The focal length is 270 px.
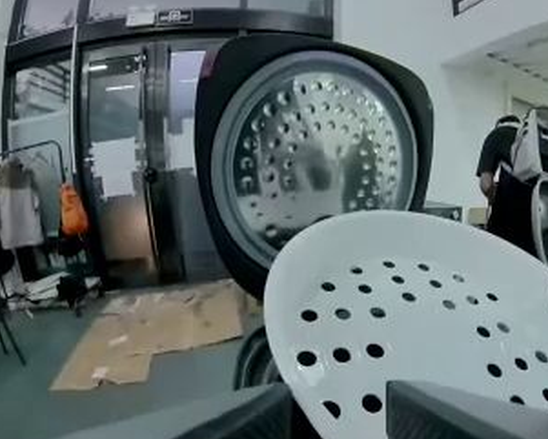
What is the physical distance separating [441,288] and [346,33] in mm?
2934

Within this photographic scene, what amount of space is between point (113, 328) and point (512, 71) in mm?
5131

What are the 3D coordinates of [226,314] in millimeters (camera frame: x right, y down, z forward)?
(-392, 740, 2127)

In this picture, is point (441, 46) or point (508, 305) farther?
point (441, 46)

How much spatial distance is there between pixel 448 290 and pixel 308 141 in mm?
185

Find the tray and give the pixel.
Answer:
[448, 328]

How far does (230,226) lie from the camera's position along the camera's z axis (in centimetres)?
25.0

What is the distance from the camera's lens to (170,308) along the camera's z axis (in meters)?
2.289

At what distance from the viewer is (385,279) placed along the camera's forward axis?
15.1 cm

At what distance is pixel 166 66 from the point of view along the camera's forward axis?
252.4cm

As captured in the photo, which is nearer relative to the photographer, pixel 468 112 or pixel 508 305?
pixel 508 305

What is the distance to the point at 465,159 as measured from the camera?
2.672 metres

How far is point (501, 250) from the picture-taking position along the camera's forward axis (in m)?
0.135

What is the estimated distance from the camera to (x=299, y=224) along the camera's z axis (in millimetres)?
278

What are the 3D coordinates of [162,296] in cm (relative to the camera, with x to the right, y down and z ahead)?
(-107.7, 70.4, 256.0)

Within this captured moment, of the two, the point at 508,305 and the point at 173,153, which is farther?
the point at 173,153

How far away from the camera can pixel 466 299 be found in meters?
0.133

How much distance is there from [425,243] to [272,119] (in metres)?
0.169
